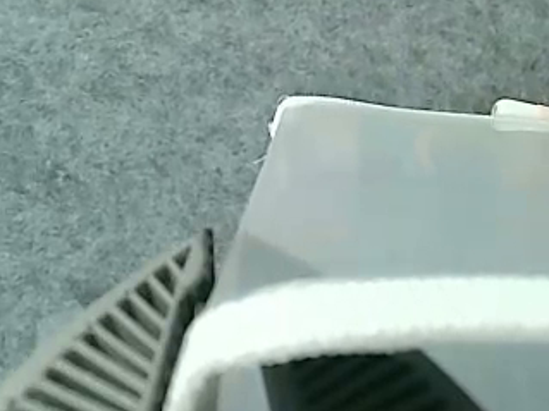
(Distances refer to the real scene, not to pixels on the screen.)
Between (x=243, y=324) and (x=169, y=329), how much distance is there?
0.038ft

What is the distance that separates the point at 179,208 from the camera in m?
0.283

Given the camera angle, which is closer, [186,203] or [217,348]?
[217,348]

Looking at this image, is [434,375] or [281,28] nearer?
[434,375]

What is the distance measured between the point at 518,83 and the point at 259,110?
0.102 m

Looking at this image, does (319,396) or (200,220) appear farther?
(200,220)

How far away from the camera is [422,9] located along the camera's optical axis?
30.2 centimetres

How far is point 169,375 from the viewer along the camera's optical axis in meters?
0.100

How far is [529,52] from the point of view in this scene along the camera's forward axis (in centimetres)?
30.0

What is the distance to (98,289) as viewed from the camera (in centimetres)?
27.7

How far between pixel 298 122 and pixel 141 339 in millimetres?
193

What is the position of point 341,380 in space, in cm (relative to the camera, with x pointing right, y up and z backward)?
(0.8, -2.1, -9.5)

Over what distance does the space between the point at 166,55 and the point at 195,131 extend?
32mm

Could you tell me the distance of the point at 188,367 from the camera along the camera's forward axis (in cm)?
9.8

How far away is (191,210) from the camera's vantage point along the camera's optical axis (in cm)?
28.3

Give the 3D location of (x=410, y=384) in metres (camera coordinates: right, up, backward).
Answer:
(0.016, -0.021, -0.092)

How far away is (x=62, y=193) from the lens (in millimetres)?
283

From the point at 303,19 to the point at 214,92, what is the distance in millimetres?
46

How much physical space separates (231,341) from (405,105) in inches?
8.30

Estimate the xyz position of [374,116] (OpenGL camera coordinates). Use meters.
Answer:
(0.038, 0.034, -0.289)

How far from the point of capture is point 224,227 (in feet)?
0.926
